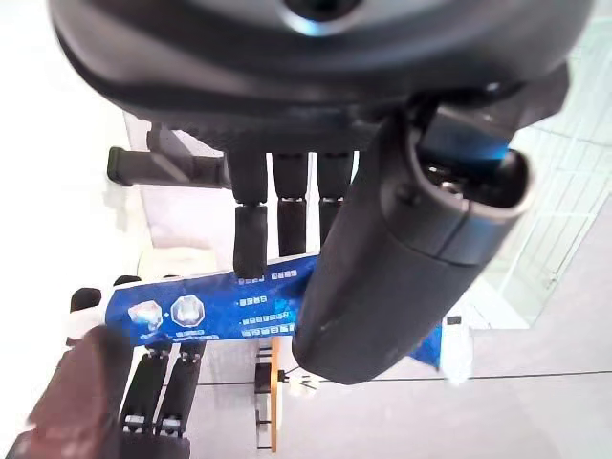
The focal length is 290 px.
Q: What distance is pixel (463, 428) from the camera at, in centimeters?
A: approx. 90.6 cm
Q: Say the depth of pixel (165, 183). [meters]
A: approx. 0.425 m
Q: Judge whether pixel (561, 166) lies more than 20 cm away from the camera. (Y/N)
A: Y
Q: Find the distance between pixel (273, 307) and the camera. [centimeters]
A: approx. 11.6 cm
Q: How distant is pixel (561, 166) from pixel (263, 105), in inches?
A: approx. 28.6 in
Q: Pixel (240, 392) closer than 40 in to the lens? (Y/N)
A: Y
